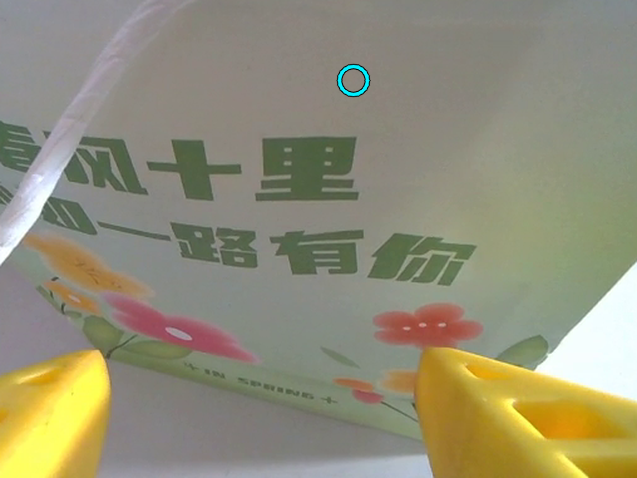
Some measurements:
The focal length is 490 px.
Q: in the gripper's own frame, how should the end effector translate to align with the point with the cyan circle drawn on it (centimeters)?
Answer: 1.3 cm to the right / 5.5 cm up
